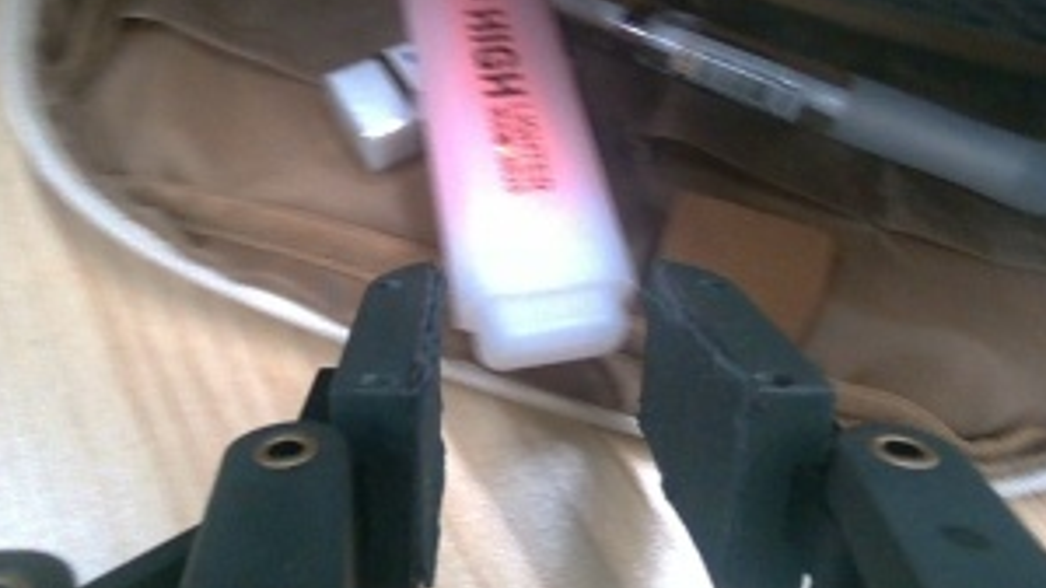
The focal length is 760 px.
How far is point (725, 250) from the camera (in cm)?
14.0
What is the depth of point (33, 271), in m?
0.143
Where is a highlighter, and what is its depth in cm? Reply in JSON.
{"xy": [536, 264], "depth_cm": 9.7}
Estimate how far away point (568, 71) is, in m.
0.124
